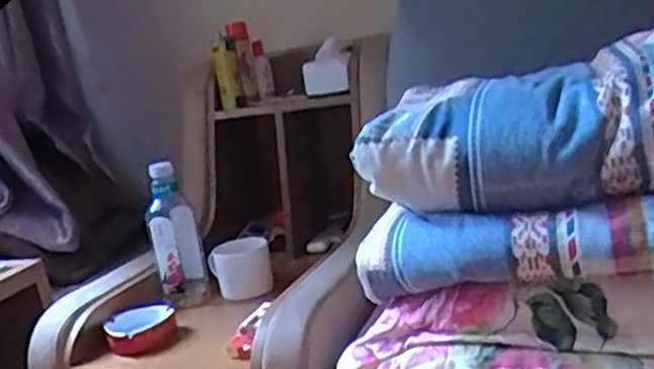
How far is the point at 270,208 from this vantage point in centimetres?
141.8

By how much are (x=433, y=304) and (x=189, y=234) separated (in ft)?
2.01

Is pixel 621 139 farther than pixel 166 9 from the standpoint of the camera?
No

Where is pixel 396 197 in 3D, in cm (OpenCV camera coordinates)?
(7.5, 1.4, 74.5)

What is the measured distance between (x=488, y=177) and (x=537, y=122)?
7.3 cm

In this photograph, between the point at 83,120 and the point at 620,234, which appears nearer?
the point at 620,234

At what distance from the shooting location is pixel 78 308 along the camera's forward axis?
107.5cm

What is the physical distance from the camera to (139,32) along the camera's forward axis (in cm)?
162.7

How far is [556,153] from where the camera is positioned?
2.154ft

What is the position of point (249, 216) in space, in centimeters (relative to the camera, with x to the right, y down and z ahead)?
(-16.1, 6.6, 143.8)

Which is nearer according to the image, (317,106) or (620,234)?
(620,234)

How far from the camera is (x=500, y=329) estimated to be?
0.71 m

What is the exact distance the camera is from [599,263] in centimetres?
66.0

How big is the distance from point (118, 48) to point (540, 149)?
127.2 cm

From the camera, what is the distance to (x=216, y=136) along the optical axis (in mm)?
1445

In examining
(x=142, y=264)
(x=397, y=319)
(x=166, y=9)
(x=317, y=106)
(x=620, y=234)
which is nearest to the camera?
(x=620, y=234)

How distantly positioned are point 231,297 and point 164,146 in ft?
1.93

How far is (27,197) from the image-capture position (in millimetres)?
1341

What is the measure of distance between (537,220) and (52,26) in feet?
4.85

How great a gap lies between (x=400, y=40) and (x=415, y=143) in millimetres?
567

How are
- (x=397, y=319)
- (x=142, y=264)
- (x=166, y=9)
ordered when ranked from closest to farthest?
(x=397, y=319)
(x=142, y=264)
(x=166, y=9)

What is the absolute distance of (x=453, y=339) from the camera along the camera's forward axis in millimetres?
732

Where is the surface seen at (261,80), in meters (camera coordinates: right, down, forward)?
(-0.139, -0.222, 1.477)
